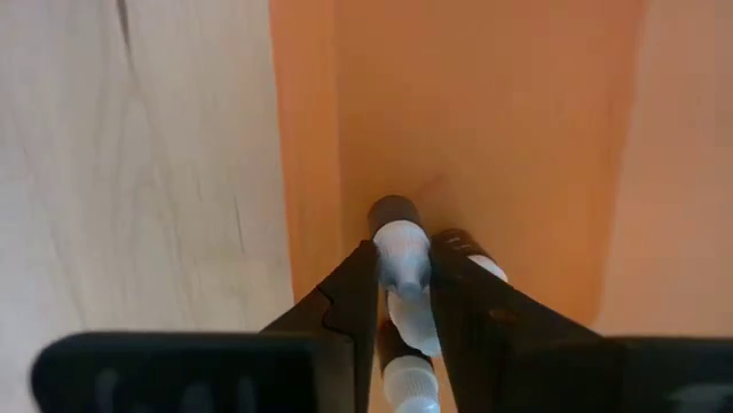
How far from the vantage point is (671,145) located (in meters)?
0.14

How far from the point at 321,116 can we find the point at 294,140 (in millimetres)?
12

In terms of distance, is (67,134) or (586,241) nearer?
(67,134)

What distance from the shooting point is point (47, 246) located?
13.1 centimetres

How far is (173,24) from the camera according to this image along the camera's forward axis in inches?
4.56

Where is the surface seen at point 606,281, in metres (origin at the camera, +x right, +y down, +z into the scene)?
(0.099, 0.031, 0.153)

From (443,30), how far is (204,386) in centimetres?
12.3

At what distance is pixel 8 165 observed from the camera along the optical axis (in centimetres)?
12.3

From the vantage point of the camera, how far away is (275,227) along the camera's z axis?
0.445 ft

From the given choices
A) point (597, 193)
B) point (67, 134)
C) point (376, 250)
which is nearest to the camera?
point (376, 250)

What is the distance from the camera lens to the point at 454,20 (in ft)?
0.40

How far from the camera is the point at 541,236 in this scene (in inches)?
5.72

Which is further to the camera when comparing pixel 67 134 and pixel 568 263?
pixel 568 263

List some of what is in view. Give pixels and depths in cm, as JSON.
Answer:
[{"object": "small food coloring bottle", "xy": [399, 243], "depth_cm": 10.1}]

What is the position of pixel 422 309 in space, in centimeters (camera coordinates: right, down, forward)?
(1.5, 2.8, 10.5)

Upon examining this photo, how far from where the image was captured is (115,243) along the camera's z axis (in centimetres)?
13.3

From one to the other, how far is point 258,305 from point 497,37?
130 millimetres
